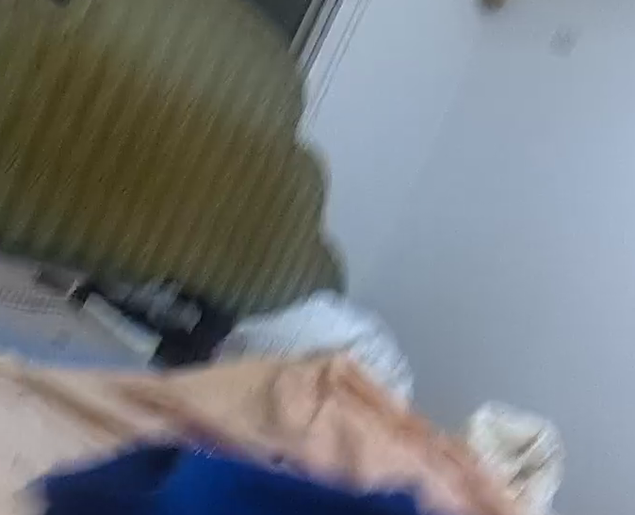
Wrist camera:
[INFO] the spot at pixel (259, 66) camera range: 1.82 meters
[INFO] camera range to the spot at pixel (594, 374): 2.09 meters
[INFO] the spot at pixel (89, 272) distance from lens: 1.63 meters
[INFO] additional distance the spot at pixel (354, 232) beyond the spot at pixel (568, 488): 0.41 meters
[INFO] the spot at pixel (236, 225) range from camera: 1.96 meters
[INFO] the spot at pixel (374, 362) distance to camera: 1.13 meters
[INFO] the spot at pixel (354, 232) → the spot at pixel (568, 488) length: 1.09 meters
